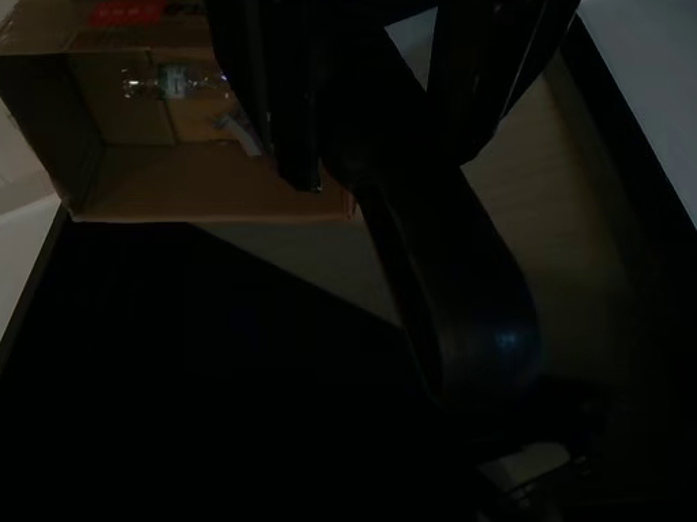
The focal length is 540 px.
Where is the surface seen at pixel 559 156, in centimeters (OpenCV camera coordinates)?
(31.6, -15.8, 82.7)

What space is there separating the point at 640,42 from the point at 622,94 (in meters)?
0.065

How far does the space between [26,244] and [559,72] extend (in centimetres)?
81.8

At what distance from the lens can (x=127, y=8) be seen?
622mm

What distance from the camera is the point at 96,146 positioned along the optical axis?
819 mm

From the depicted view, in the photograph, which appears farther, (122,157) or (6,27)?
(122,157)

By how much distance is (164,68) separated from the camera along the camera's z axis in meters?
0.720

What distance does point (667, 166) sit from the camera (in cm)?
55.1

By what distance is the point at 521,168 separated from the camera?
0.846 meters

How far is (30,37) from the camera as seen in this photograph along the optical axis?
596 mm

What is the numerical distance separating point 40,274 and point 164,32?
0.399 metres

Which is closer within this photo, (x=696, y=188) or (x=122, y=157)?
(x=696, y=188)

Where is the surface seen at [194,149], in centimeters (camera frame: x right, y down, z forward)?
(-24.1, -17.5, 83.3)

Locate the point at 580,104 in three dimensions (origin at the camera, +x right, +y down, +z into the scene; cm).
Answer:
(28.2, -19.2, 67.1)

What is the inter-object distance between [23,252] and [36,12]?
0.370m

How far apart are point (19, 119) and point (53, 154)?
3.10 inches

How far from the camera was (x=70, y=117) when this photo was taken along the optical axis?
751 mm

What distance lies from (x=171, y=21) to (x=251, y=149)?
8.84 inches

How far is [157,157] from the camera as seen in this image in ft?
2.726

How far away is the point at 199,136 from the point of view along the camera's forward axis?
82.6cm

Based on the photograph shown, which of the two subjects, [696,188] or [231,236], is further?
[231,236]
